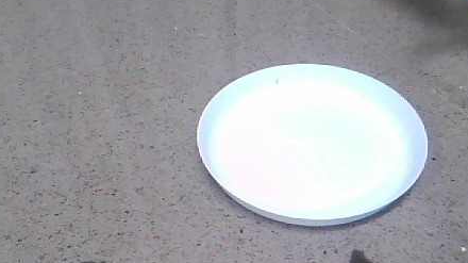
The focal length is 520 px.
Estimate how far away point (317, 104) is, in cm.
46.9
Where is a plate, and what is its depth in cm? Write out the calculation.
Position in the image: (310, 144)
Edges: (198, 144), (427, 144)
Apparent size = 427 - 198 = 229 px
Physical size ≈ 18.1 cm
Depth = focal length * physical size / apparent size = 520 * 18.1 / 229 = 41.1 cm
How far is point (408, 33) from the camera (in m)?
0.55
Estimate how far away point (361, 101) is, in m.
0.46
